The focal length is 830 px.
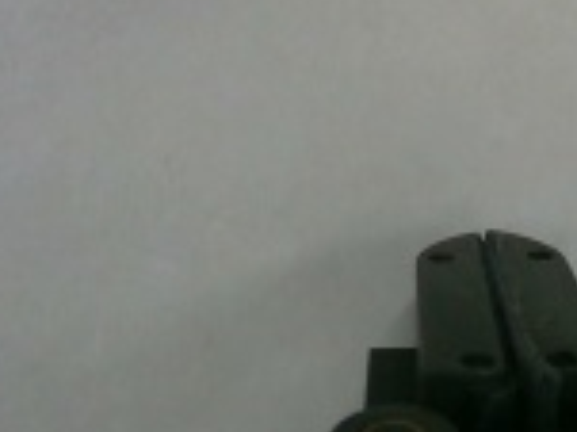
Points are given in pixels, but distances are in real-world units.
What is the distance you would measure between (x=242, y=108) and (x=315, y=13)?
16mm

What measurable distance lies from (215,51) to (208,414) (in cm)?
4.8

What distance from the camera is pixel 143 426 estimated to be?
0.356 ft

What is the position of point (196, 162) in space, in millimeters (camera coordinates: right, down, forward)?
(-11, -7, 112)

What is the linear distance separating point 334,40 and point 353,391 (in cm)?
4.7

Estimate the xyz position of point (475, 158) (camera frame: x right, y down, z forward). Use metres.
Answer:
(0.026, -0.008, 0.112)

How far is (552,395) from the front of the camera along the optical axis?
7.0cm

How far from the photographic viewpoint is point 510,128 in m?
0.112

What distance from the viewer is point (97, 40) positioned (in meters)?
0.114

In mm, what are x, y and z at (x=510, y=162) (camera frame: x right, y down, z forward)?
(31, -7, 112)

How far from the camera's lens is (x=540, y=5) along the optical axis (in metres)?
0.114

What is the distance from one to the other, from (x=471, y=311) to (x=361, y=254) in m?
0.031

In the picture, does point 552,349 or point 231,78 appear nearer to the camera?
point 552,349

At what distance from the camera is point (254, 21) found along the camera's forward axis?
114 millimetres

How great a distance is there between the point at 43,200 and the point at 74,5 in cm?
2.6

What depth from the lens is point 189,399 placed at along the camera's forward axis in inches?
4.28

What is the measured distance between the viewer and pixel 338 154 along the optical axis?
0.112m

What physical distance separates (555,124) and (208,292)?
5.3 cm

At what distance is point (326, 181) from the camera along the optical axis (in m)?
0.112
